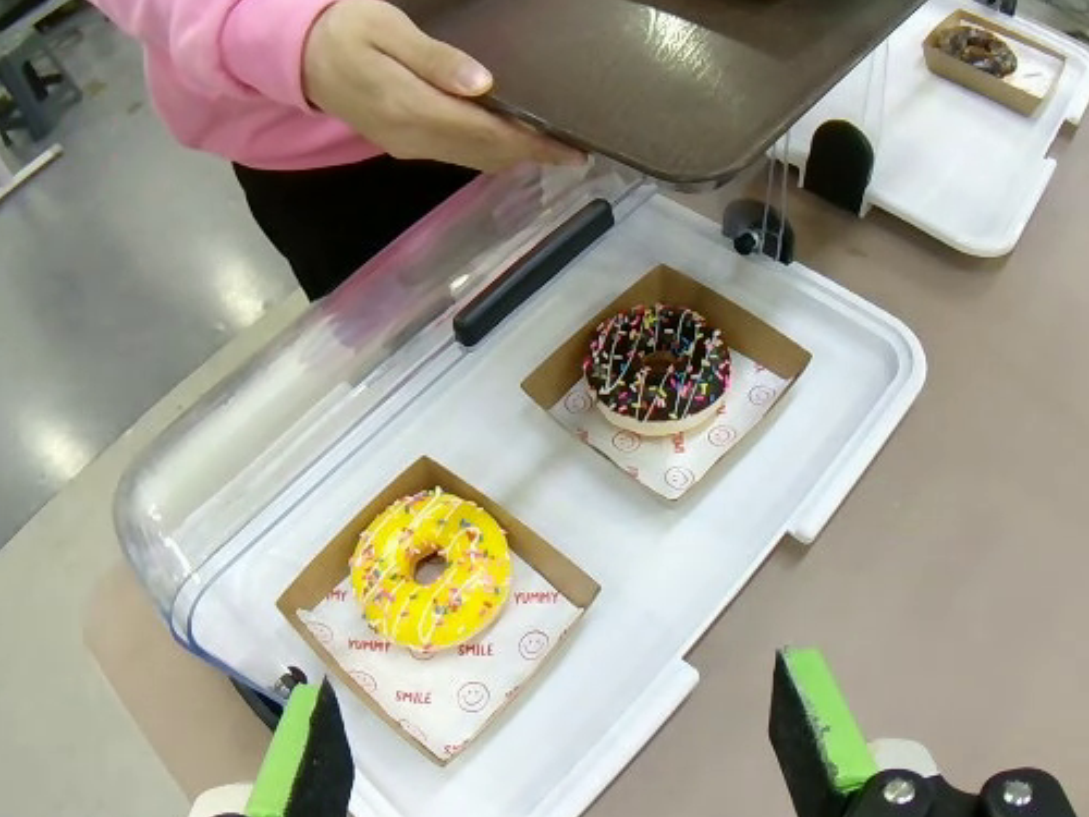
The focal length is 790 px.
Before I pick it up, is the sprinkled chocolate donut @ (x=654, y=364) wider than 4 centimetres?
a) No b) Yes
b
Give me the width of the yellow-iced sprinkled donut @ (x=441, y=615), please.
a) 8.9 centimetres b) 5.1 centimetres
a
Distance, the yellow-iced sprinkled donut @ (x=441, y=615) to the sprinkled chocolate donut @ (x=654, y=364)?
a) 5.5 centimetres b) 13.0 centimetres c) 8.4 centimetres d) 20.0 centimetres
d
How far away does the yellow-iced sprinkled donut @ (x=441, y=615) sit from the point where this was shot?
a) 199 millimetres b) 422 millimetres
b
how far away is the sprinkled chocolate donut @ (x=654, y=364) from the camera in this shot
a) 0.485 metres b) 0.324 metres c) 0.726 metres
a
